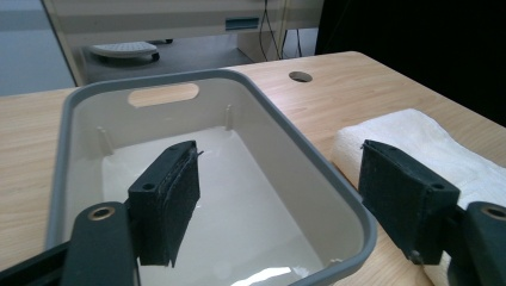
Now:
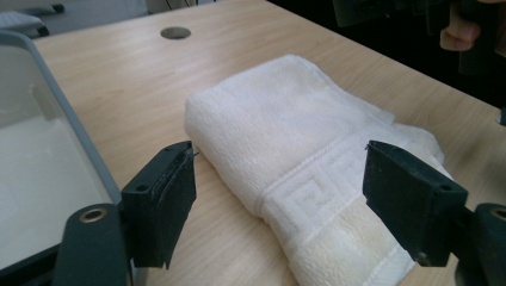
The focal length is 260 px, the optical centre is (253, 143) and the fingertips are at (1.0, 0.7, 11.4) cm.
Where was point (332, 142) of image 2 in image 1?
[460, 182]
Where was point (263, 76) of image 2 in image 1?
[394, 123]
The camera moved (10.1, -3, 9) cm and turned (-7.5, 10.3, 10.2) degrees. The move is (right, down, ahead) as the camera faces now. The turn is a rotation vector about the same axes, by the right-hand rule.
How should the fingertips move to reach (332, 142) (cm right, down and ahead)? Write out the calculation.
Match in image 1: (460, 182)
Lens distortion: small
Corrected for the turn = (460, 182) rotated by (7.5, -10.3, -10.2) degrees = (393, 116)
Disparity in x = 393 - 332 = 61 px
Pixels from centre = 393 - 253 = 140 px
Depth = (focal length * move right - pixels from centre * move ahead) / disparity = (260 * 10.1 - 140 * 9) / 61 = (2626 - 1260) / 61 = 1366 / 61 = 22.4 cm
Right of the camera = (x - centre x) * depth / focal length = (332 - 253) * 22.4 / 260 = 6.8 cm
Down from the camera = (y - centre y) * depth / focal length = (142 - 143) * 22.4 / 260 = -0.1 cm
Offset = (right, down, depth) - fingertips = (6.8, -0.1, 22.4) - (1.0, 0.7, 11.4) = (5.8, -0.8, 11.0) cm
Between the fingers? no
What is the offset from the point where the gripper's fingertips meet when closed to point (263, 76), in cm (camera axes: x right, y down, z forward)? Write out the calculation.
Match in image 1: (394, 123)
Lens distortion: small
Corrected for the turn = (394, 123) rotated by (7.5, -10.3, -10.2) degrees = (333, 72)
Disparity in x = 333 - 263 = 70 px
Pixels from centre = 333 - 253 = 80 px
Depth = (focal length * move right - pixels from centre * move ahead) / disparity = (260 * 10.1 - 80 * 9) / 70 = (2626 - 720) / 70 = 1906 / 70 = 27.2 cm
Right of the camera = (x - centre x) * depth / focal length = (263 - 253) * 27.2 / 260 = 1.0 cm
Down from the camera = (y - centre y) * depth / focal length = (76 - 143) * 27.2 / 260 = -7.0 cm
Offset = (right, down, depth) - fingertips = (1.0, -7.0, 27.2) - (1.0, 0.7, 11.4) = (0.0, -7.7, 15.8) cm
Between the fingers? no
